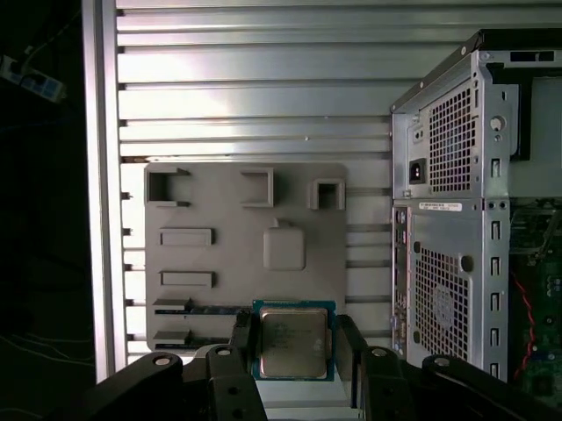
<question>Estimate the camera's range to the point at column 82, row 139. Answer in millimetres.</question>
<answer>1190 mm</answer>
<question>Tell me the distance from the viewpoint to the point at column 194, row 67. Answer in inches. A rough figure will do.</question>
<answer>15 in</answer>
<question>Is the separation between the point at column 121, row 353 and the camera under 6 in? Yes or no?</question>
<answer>no</answer>
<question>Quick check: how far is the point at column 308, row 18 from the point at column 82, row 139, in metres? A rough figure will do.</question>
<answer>1.08 m</answer>
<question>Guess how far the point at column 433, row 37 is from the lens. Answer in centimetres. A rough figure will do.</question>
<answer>37 cm</answer>
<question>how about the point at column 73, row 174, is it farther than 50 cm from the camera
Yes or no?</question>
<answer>yes</answer>
